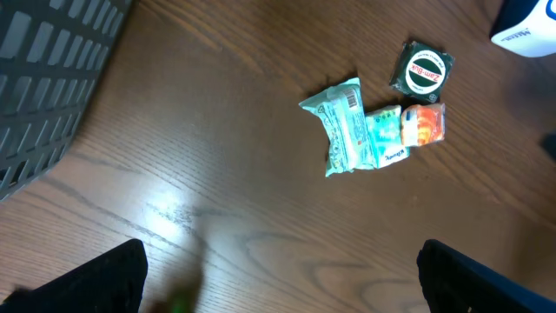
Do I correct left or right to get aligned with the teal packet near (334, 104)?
Right
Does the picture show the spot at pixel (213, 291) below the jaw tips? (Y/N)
Y
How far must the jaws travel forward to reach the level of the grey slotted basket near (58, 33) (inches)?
6 in
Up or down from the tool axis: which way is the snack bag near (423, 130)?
Down
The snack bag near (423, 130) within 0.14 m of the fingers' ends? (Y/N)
N
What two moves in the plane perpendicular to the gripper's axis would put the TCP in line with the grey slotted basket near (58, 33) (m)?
Left by 0.16 m; up by 0.06 m
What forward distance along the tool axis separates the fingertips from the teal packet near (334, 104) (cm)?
27 cm
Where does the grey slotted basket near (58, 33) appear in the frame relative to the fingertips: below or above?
Above
